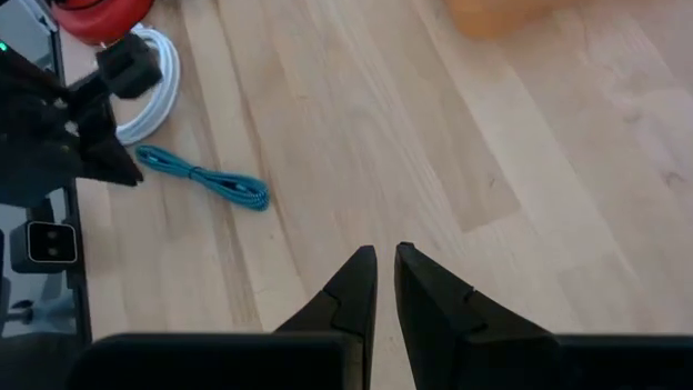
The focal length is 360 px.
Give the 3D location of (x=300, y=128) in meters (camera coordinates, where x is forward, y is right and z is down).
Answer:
(0.346, -0.044, -0.064)

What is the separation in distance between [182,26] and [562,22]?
40.2 centimetres

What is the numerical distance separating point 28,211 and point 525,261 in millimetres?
475

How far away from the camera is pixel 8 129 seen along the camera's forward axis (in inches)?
8.15

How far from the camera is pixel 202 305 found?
1.090ft

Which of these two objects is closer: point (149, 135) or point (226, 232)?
point (226, 232)

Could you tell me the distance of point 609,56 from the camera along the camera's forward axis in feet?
0.922

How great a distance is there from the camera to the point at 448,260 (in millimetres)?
281

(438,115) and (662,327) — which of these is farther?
(438,115)

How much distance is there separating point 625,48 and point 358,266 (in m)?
0.317

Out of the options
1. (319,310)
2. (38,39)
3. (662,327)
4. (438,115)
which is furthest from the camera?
(38,39)

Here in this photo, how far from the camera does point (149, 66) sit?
252 mm

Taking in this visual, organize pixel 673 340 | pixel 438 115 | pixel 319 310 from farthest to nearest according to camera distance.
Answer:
pixel 438 115
pixel 319 310
pixel 673 340

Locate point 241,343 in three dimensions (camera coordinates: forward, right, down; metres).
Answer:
(0.035, -0.010, 0.015)

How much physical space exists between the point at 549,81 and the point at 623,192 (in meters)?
0.103

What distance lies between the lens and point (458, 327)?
60 mm

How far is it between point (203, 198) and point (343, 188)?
0.146 meters

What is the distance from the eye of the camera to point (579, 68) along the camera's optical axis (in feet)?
0.937

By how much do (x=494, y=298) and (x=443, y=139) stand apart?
13.3 centimetres

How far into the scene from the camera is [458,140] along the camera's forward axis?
300 millimetres

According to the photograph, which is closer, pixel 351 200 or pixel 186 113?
pixel 351 200

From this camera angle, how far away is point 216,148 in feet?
1.214

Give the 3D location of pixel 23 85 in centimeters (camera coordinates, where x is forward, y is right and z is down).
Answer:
(23.2, -20.9, -7.1)
